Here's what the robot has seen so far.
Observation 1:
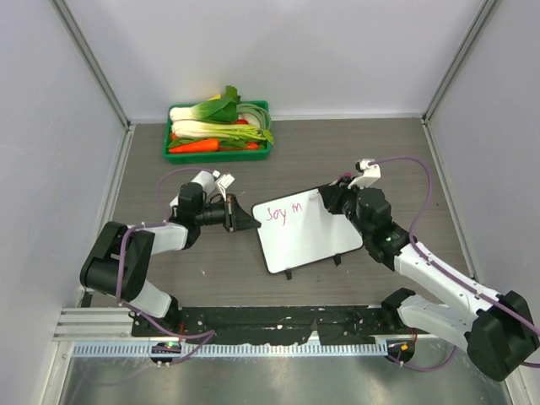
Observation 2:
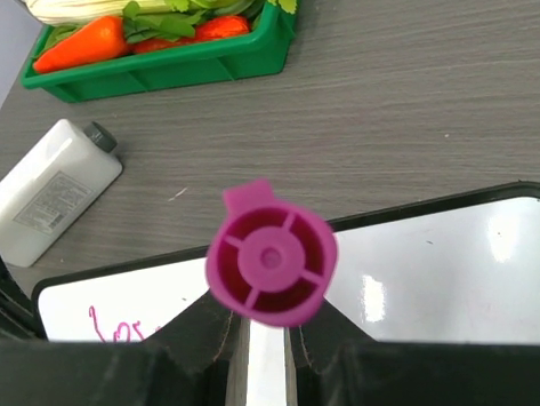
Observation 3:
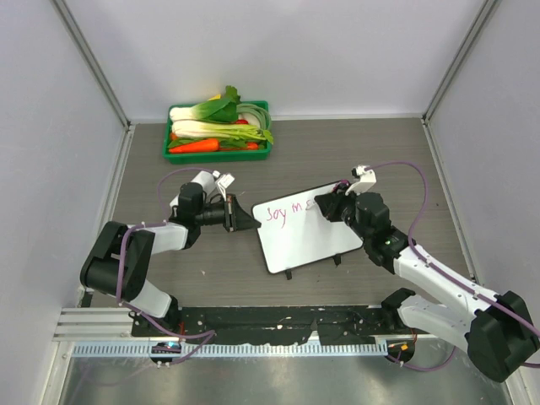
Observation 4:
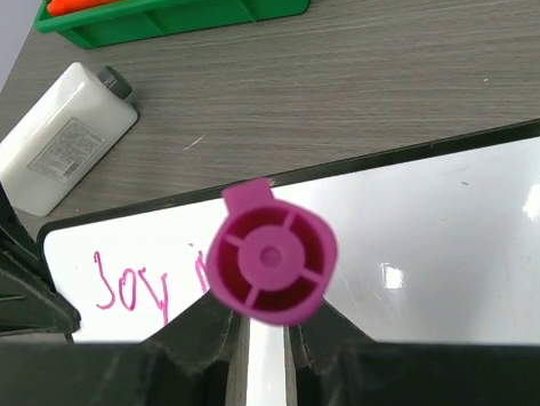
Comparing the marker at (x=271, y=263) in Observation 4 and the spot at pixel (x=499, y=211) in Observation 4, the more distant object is the spot at pixel (x=499, y=211) in Observation 4.
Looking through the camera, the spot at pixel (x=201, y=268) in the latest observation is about 8.5 in away.
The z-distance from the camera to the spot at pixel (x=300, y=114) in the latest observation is 14.9 in.
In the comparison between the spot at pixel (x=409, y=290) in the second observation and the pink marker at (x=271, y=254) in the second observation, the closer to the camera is the pink marker at (x=271, y=254) in the second observation.
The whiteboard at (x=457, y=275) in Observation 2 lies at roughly 6.9 in from the camera.
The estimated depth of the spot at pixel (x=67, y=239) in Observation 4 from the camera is 10.1 in.
